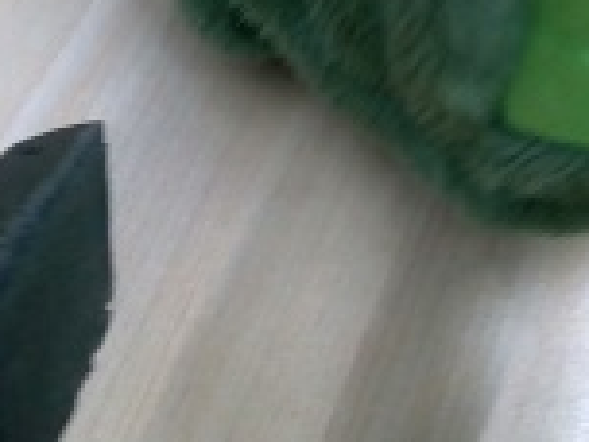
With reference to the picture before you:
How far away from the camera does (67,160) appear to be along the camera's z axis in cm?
8.6

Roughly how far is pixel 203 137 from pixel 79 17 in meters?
0.033

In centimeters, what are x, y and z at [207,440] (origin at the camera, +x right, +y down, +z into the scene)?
(-1.3, 3.2, 13.1)

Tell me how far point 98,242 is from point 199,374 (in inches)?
1.73

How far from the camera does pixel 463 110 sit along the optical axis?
0.329 ft

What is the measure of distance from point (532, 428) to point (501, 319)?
17 mm

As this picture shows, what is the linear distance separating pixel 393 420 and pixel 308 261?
0.092ft

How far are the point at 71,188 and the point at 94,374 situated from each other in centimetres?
5.5

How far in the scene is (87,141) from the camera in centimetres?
9.1

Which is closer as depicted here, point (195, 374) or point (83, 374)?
point (83, 374)

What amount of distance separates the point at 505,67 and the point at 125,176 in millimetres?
72

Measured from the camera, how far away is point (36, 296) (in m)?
0.076

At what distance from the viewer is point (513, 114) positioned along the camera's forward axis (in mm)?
100

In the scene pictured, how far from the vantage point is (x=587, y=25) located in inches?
3.37

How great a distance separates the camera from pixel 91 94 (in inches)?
5.76

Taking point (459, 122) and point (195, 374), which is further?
point (195, 374)

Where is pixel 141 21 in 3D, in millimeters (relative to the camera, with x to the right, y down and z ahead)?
(-28, -37, 151)

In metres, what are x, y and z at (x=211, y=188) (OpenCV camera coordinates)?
(-0.014, -0.006, 0.142)

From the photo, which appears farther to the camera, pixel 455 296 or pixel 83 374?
pixel 455 296

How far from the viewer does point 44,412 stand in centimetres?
7.8

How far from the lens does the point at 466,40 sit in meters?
0.091
